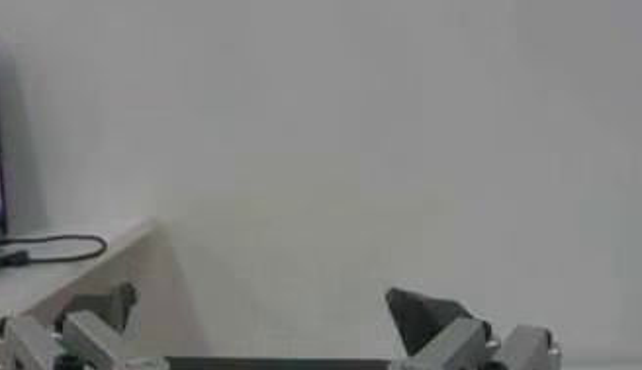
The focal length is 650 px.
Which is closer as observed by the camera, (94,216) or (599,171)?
(599,171)

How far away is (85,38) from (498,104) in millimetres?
483

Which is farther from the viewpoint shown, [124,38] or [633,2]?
[124,38]

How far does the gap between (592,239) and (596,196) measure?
0.143 ft

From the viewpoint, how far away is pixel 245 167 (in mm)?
739

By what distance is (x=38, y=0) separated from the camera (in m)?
0.757

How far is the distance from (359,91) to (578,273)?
0.288 metres

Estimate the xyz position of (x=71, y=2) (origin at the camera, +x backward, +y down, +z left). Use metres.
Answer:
(-0.749, -0.224, 0.308)

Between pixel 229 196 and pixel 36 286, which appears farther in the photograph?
pixel 229 196

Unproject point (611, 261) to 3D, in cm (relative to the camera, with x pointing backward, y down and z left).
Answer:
(-68.6, 7.4, -28.5)

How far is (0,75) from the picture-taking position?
78.0 centimetres

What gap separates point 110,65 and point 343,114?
290 millimetres

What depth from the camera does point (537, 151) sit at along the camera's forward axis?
0.682 metres

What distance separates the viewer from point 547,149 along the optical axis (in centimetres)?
68.0

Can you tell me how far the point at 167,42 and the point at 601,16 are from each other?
0.459 m

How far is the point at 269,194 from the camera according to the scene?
2.425ft

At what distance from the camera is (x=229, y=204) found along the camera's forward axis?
2.458 ft

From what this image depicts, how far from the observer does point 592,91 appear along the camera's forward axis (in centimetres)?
66.4

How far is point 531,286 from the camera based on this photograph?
704mm

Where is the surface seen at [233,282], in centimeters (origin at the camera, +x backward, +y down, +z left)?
(-76.3, 11.4, 10.5)

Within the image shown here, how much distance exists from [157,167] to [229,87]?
0.133m

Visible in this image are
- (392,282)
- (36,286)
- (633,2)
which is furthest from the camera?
(392,282)

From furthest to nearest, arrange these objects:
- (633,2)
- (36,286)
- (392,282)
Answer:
(392,282), (633,2), (36,286)
